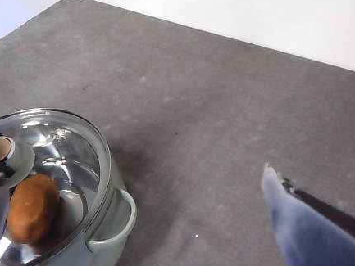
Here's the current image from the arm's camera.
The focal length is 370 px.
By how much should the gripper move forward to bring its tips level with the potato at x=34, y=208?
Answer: 26.3 cm.
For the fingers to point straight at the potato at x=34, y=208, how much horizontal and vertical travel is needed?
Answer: Left by 12.7 cm, down by 19.9 cm.
